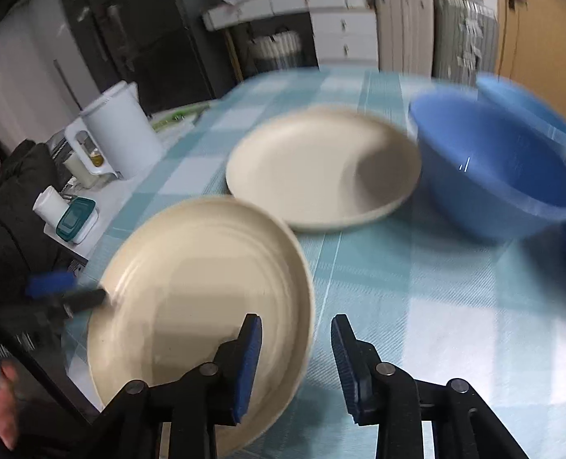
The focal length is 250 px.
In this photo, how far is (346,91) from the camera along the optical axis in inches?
15.48

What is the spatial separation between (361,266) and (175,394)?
155 millimetres

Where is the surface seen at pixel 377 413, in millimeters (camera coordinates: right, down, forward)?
(27, 52, 55)

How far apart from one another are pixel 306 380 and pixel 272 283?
0.229 feet

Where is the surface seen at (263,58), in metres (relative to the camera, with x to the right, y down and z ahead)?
(-0.132, -1.052, 1.289)

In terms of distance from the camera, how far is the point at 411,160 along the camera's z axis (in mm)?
219

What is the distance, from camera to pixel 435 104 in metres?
0.18

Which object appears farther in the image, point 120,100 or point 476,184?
point 120,100

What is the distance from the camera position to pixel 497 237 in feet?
0.48

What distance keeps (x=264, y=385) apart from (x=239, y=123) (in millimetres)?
362

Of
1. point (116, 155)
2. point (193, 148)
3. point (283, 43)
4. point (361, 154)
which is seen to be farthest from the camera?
point (283, 43)

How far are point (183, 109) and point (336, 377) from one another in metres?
0.81

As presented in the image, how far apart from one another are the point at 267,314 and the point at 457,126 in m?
0.25

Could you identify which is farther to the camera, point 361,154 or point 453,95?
point 361,154

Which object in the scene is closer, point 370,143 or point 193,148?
point 370,143

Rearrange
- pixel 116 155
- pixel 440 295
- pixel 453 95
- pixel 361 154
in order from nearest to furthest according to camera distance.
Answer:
pixel 440 295 → pixel 453 95 → pixel 361 154 → pixel 116 155

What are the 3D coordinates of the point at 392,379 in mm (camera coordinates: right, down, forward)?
(33, 44, 61)

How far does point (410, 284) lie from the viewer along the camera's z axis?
0.17 metres

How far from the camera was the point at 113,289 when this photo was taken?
0.626 ft

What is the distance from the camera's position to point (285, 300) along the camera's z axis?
15.9 cm

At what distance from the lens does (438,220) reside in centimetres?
19.5

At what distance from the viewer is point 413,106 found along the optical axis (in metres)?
0.17

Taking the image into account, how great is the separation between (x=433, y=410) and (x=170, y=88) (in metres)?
2.12
